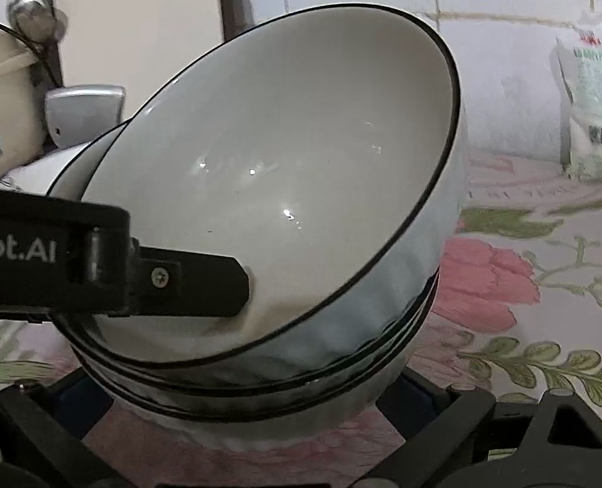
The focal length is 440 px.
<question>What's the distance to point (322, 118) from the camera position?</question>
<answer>0.142 meters</answer>
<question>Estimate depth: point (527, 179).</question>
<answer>0.355 meters</answer>
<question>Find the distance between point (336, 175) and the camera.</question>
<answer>0.141 meters</answer>
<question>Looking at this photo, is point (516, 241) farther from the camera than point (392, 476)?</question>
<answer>yes</answer>
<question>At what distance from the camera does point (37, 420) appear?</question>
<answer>0.067 meters</answer>
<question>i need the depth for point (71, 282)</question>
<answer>0.070 meters</answer>
